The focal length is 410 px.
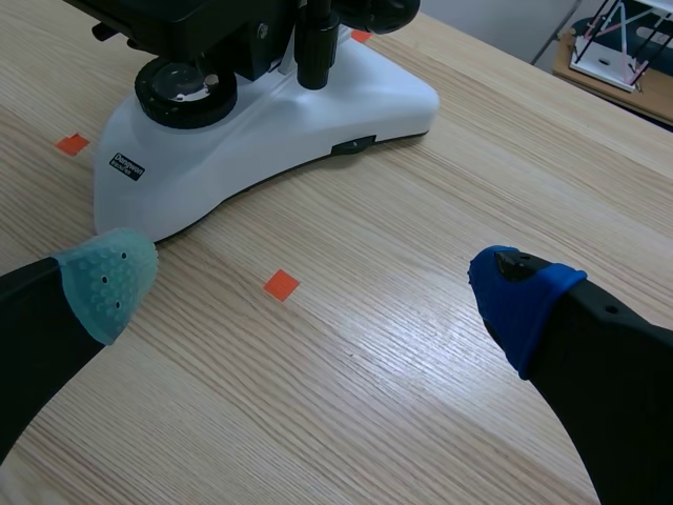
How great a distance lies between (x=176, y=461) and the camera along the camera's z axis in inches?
9.36

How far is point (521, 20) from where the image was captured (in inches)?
50.30

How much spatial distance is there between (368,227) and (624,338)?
27.0 centimetres

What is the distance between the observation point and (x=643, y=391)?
0.213 ft

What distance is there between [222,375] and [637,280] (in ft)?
1.112

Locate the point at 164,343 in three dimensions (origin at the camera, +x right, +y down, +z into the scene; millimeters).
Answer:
(-118, 61, 269)

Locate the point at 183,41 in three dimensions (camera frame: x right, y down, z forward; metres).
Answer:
(-0.064, -0.084, 0.164)

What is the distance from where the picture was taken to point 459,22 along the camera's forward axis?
1.348 m

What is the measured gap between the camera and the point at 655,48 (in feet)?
3.284

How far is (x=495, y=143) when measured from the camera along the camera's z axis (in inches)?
15.76

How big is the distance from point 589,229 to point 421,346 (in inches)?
7.79

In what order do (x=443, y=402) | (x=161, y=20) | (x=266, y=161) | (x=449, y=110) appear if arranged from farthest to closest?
(x=449, y=110) > (x=266, y=161) > (x=443, y=402) > (x=161, y=20)

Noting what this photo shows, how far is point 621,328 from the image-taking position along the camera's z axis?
0.069 m

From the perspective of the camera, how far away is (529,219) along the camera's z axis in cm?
36.0

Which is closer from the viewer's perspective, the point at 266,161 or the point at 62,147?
the point at 266,161

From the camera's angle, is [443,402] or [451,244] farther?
[451,244]

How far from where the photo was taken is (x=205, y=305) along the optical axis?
0.285 meters

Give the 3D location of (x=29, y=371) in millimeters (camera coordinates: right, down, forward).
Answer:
(-61, 24, 79)

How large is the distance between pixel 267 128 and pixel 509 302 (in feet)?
0.775

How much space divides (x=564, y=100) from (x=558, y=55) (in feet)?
2.373

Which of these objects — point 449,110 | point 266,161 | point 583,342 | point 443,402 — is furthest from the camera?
point 449,110

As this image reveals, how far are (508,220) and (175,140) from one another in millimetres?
272

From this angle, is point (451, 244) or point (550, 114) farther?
point (550, 114)
